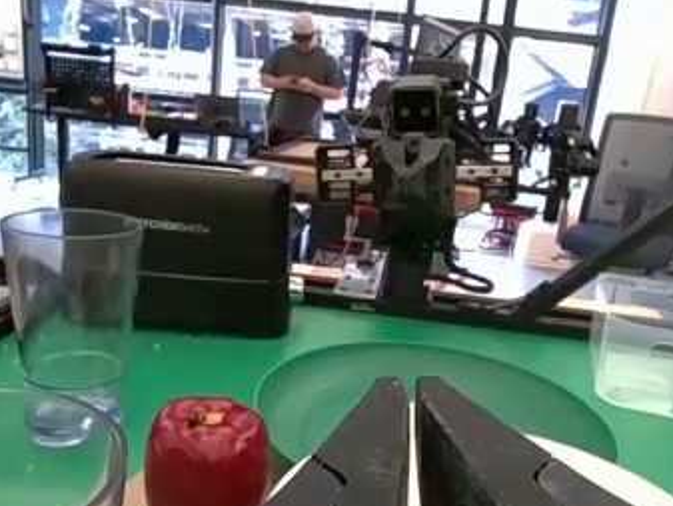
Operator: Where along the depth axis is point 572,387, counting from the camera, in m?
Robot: Around 0.619 m.
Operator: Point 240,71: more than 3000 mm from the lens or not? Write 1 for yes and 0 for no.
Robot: 1
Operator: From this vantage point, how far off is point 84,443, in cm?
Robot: Roughly 19.4 cm.
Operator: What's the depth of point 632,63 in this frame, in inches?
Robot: It's roughly 168.1 in from the lens.
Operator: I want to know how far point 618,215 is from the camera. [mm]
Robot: Its depth is about 3463 mm.
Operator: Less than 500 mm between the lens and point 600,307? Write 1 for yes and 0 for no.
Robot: 0
